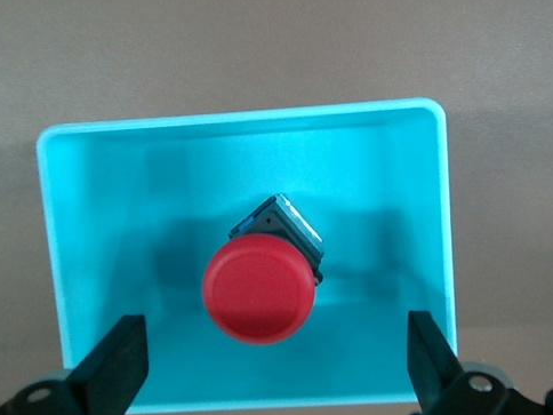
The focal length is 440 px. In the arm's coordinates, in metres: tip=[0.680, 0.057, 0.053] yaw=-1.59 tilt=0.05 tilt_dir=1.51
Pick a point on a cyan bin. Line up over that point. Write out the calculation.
Cyan bin: pixel (240, 119)
Spot straight below the gripper: (279, 323)
Offset right in the image ≈ -0.012 m
Offset up in the image ≈ 0.076 m
Image right, in the arm's axes = (cos(yaw), sin(yaw)) = (cos(-1.59), sin(-1.59)) = (-0.019, -1.000)
Image up, in the arm's axes = (-sin(yaw), cos(yaw)) = (1.000, -0.019)
Move = offset right × image right + offset up × image up = -0.012 × (-0.019, -1.000) + 0.076 × (1.000, -0.019) = (0.076, 0.011) m
Target = tip + move = (0.680, 0.057) + (0.076, 0.011) = (0.756, 0.068) m
Distance to move = √(0.076² + 0.011²) = 0.077 m
Lined up already (within 0.02 m)? 0.077 ≥ 0.02, so no
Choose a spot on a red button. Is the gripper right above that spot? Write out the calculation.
Red button: pixel (259, 288)
Spot straight below the gripper: (279, 323)
Offset right in the image ≈ -0.005 m
Offset up in the image ≈ 0.019 m
Image right, in the arm's axes = (cos(yaw), sin(yaw)) = (cos(-1.59), sin(-1.59)) = (-0.019, -1.000)
Image up, in the arm's axes = (-sin(yaw), cos(yaw)) = (1.000, -0.019)
Move = offset right × image right + offset up × image up = -0.005 × (-0.019, -1.000) + 0.019 × (1.000, -0.019) = (0.019, 0.005) m
Target = tip + move = (0.680, 0.057) + (0.019, 0.005) = (0.699, 0.062) m
Distance to move = √(0.019² + 0.005²) = 0.01965 m
Lined up (within 0.02 m)? 0.01965 < 0.02, so yes
